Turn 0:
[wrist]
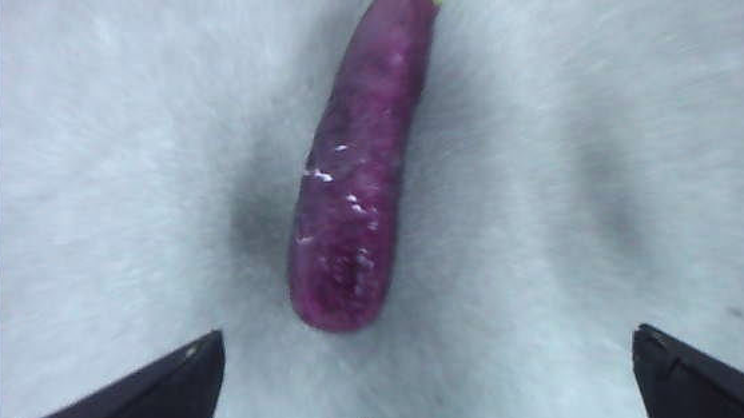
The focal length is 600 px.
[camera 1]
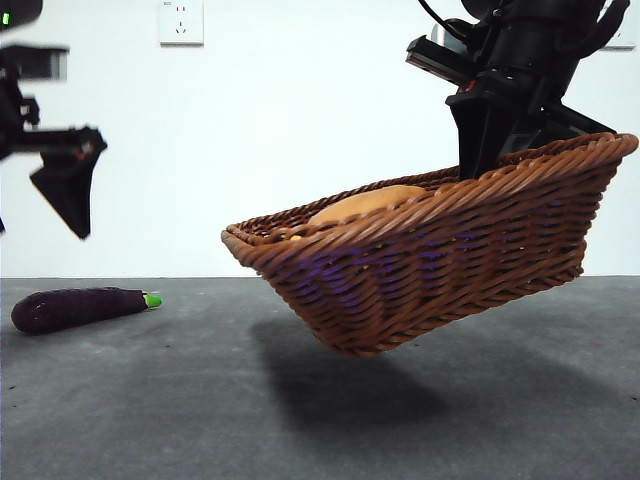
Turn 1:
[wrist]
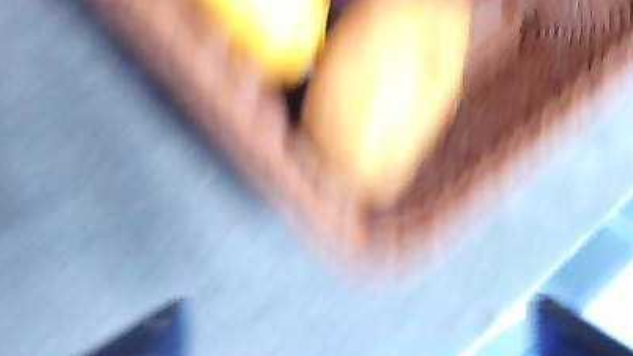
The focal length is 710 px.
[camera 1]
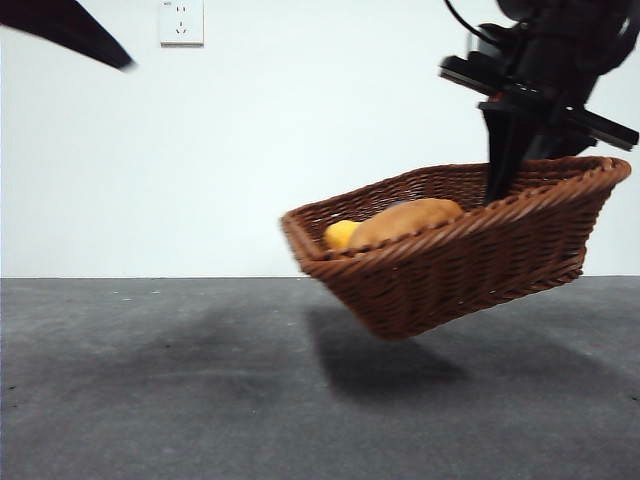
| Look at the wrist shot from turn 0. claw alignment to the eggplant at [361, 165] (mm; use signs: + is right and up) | (-25, 15) |
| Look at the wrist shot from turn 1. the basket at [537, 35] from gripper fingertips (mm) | 297 |
